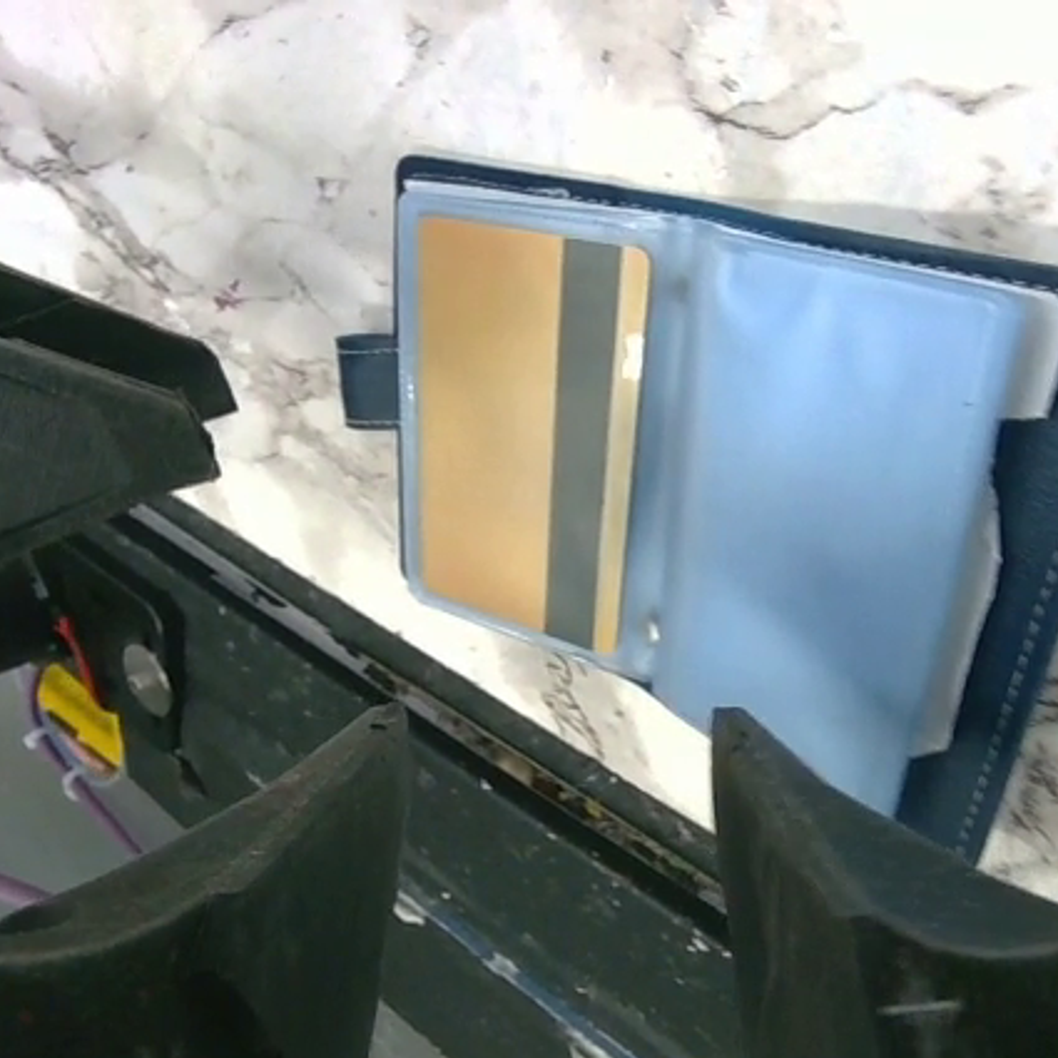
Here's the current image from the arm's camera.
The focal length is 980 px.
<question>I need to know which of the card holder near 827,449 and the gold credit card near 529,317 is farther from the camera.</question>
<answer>the gold credit card</answer>
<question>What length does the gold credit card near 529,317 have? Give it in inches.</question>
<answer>3.3 inches</answer>
